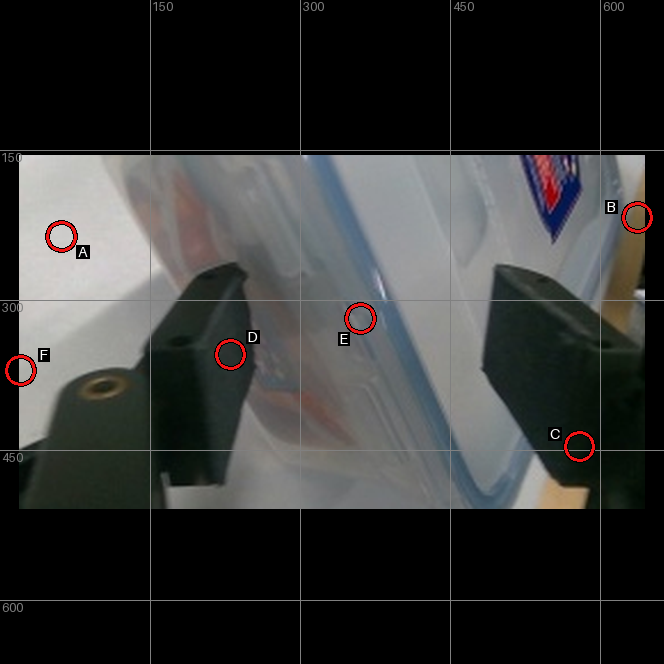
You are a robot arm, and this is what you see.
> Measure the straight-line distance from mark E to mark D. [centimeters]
2.4cm
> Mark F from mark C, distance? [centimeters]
13.7cm
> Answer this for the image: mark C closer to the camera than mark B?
yes
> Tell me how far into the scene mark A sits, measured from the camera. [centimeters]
16.1cm
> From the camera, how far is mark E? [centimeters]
9.1cm
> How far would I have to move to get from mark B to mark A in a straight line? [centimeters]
39.3cm
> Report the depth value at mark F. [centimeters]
13.6cm
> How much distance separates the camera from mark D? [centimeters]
8.8cm
